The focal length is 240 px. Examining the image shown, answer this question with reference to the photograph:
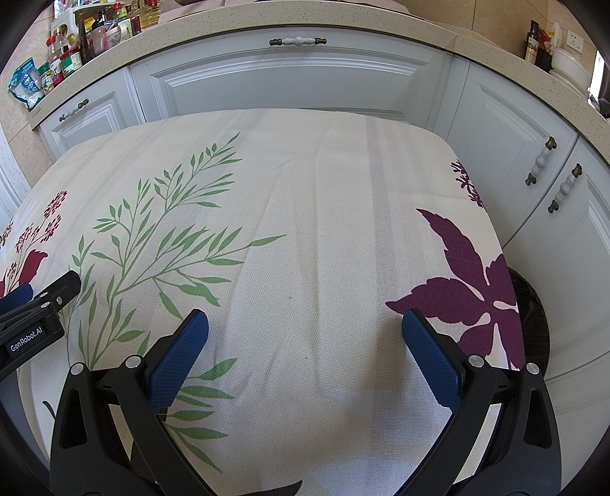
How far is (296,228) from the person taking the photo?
0.14 m

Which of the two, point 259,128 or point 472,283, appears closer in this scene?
point 472,283

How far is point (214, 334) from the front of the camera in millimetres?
105

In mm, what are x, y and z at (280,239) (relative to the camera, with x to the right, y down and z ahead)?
(-15, -3, 139)

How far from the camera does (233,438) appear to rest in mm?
75

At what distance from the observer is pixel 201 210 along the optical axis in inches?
6.07

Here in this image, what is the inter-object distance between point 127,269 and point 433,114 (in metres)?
0.76

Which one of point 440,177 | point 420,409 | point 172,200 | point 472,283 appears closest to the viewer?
point 420,409

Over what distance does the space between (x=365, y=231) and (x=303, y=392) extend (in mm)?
98

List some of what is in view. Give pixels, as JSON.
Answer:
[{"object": "dark trash bin", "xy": [532, 327]}, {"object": "speckled counter", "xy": [266, 16]}]

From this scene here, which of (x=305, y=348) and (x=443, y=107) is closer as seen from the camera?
(x=305, y=348)

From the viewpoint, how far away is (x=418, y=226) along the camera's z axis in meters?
0.15

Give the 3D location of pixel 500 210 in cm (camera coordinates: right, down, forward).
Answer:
(44.4, -8.0, 40.1)

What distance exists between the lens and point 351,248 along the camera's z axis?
0.444 feet

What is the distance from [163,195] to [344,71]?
0.49 meters

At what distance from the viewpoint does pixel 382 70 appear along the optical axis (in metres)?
0.43

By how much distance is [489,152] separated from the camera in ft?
1.29

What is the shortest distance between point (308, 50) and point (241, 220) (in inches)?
18.27
